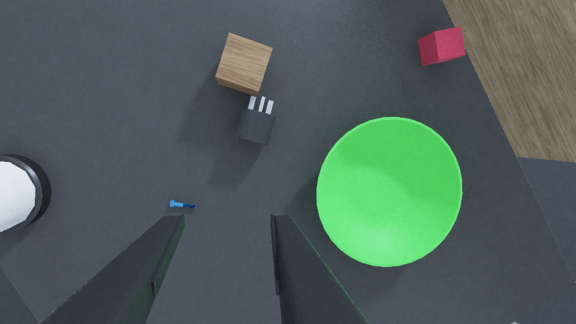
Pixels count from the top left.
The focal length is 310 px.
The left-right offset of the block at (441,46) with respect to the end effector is 9 inches to the right.
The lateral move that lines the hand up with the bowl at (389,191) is 7 inches to the right.
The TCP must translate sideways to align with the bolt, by 3 inches to the left.
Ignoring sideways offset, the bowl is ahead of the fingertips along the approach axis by 10 inches.
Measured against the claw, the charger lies right.
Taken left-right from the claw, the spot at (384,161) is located 7 inches to the right.
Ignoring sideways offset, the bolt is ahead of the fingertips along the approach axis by 10 inches.
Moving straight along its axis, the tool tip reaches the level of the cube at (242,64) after 10 inches.
